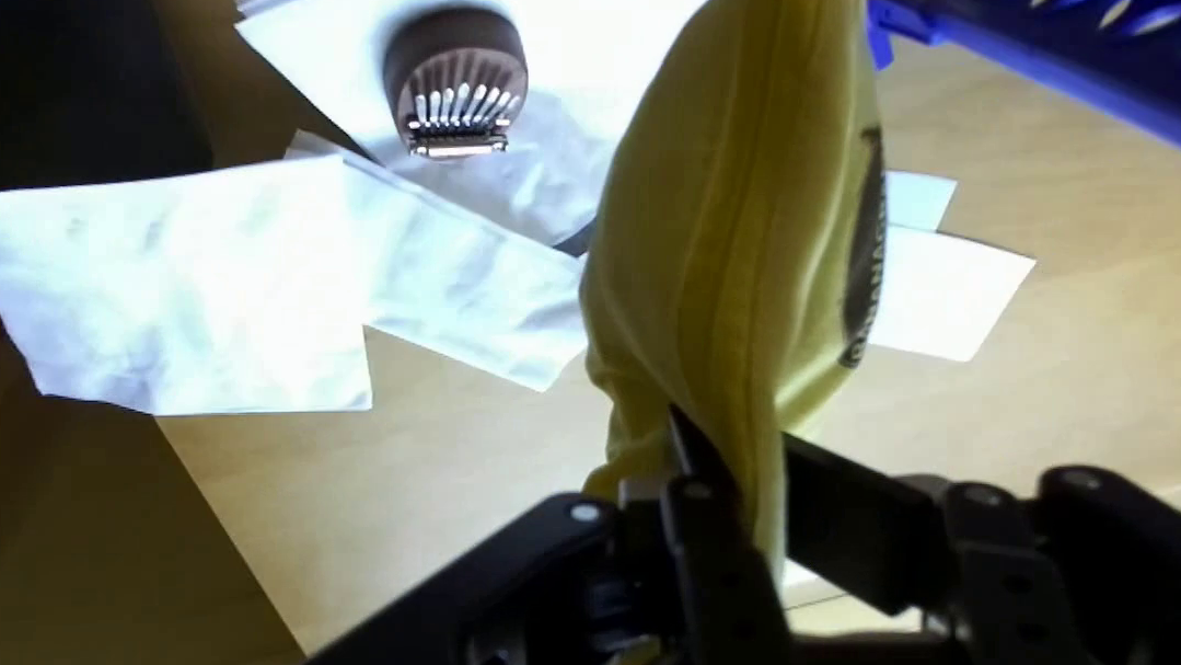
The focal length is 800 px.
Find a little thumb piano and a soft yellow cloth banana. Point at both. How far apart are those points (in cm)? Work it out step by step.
Little thumb piano: pixel (458, 83), depth ≈ 28.6 cm
Soft yellow cloth banana: pixel (743, 230), depth ≈ 13.5 cm
Gap across the image ≈ 10.5 cm
Depth gap = 28.6 - 13.5 = 15.1 cm
Total distance = sqrt(gap across the image^2 + depth gap^2) = sqrt(10.5^2 + 15.1^2) = 18.4 cm
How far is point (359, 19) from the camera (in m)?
0.27
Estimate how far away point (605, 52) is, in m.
0.32
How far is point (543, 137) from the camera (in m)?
0.35
